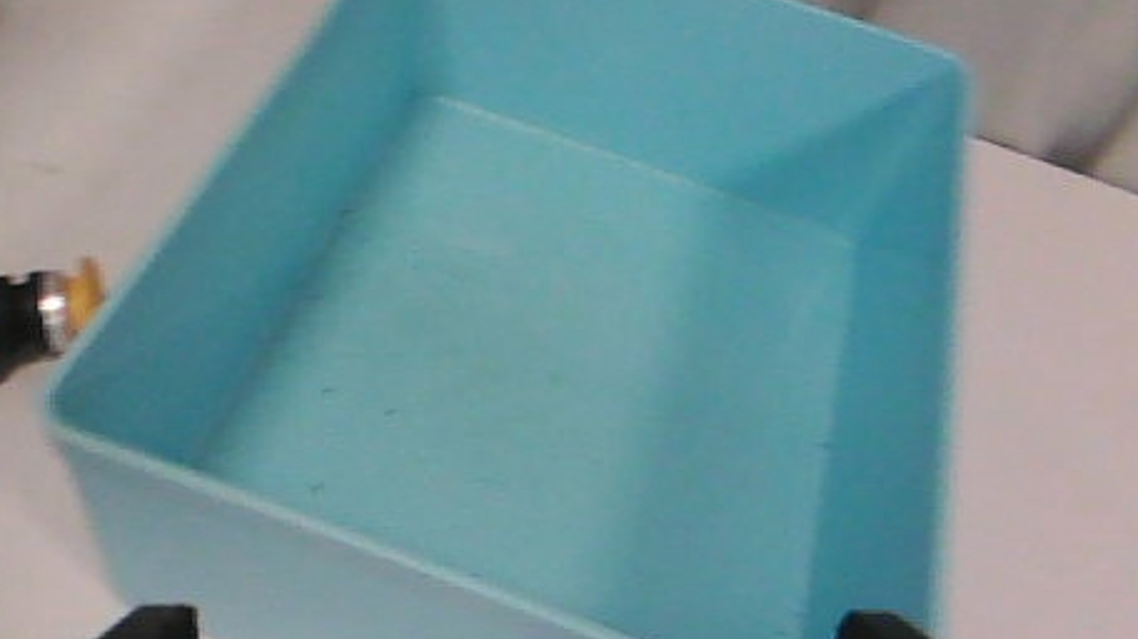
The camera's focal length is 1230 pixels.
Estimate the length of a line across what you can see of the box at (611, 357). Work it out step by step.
True size ≈ 23.8 cm
Endpoints: (200, 193), (942, 490)
Size in pixels = √((942 − 200)² + (490 − 193)²) = 799 px
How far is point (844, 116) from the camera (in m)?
0.520
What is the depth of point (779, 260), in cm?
54.8
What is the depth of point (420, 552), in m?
0.420
